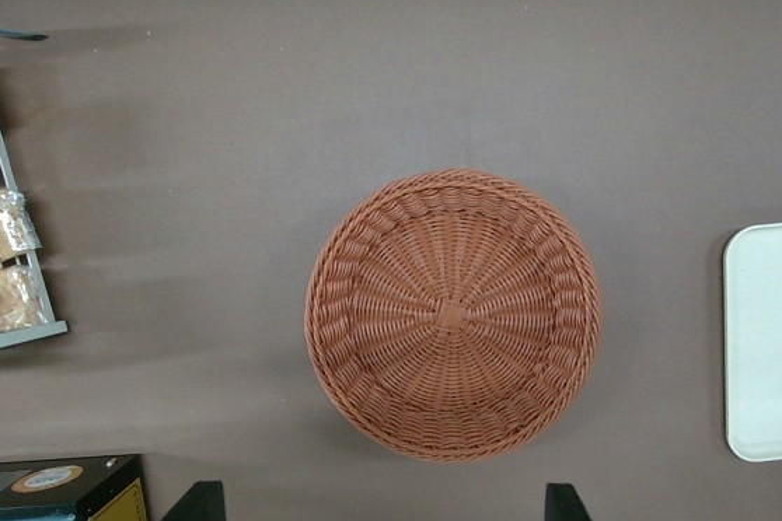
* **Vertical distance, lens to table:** 59 centimeters
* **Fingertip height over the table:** 43 centimeters
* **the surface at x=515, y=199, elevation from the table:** 6 centimeters
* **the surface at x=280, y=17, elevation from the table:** 0 centimeters
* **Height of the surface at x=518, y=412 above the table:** 3 centimeters
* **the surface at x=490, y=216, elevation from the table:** 2 centimeters
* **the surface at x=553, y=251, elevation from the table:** 4 centimeters
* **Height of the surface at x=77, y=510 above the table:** 11 centimeters
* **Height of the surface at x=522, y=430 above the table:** 5 centimeters
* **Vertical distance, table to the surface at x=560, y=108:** 0 centimeters
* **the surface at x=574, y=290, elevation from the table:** 5 centimeters
